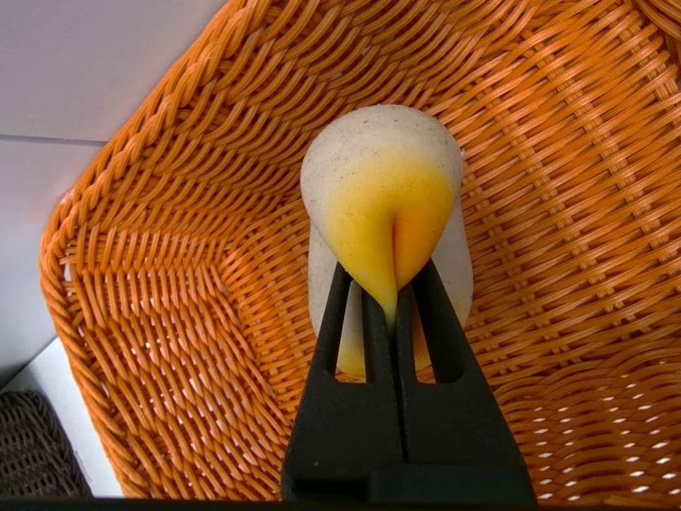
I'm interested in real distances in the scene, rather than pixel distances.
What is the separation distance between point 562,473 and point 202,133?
175 millimetres

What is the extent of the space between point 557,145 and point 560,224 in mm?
30

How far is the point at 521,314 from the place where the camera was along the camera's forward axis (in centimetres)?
18.8

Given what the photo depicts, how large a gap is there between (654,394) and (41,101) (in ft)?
0.722

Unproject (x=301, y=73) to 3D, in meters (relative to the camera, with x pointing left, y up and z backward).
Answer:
(0.014, 0.067, -0.168)

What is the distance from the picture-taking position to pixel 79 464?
15.84 inches

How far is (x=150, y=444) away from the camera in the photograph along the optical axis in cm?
21.5

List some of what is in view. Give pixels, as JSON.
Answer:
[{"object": "food", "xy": [385, 198]}]

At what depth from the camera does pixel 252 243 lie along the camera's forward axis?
251 mm

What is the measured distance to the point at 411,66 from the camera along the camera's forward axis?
0.179m

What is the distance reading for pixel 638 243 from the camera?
0.532ft

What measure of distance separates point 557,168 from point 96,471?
0.425 meters

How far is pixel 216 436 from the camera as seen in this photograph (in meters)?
0.234

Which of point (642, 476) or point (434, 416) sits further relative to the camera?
point (642, 476)

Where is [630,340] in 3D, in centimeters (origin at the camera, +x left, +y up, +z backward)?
(-10.6, -3.1, -16.8)

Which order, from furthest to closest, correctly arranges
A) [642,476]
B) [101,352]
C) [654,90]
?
[101,352], [654,90], [642,476]

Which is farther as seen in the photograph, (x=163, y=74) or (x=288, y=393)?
(x=288, y=393)

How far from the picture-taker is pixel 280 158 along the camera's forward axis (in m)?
0.209
